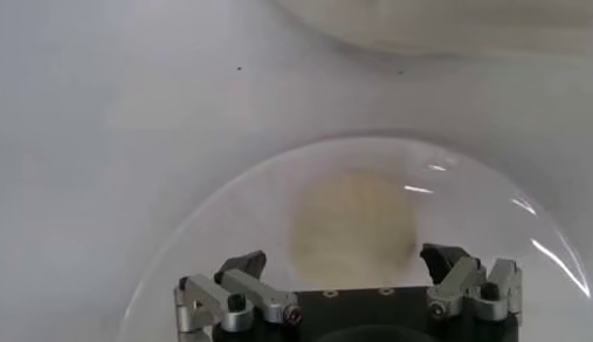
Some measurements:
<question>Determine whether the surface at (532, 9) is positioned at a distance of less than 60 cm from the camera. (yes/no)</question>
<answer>yes</answer>
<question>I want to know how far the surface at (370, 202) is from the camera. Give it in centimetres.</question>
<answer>About 25 cm from the camera.</answer>
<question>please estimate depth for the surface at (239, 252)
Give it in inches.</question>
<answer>Roughly 10 in from the viewpoint.</answer>
